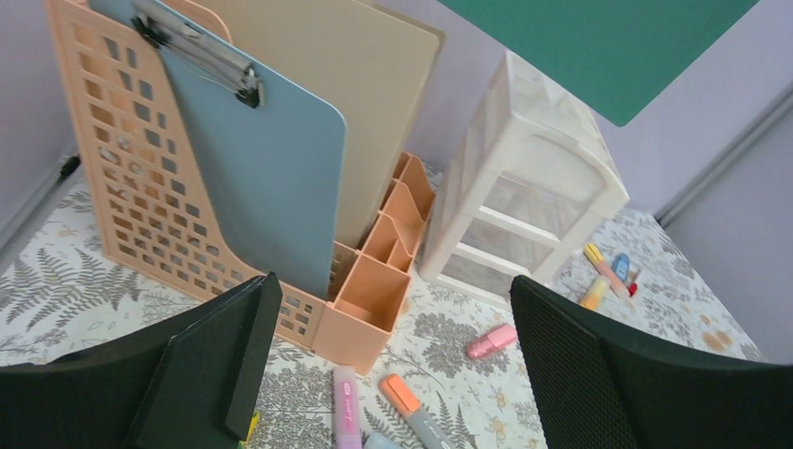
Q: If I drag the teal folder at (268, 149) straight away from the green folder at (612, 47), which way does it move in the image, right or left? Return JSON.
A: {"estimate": "left"}
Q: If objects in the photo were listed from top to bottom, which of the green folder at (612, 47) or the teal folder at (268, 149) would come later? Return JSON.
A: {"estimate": "the teal folder"}
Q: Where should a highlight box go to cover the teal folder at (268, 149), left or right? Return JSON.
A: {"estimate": "left"}
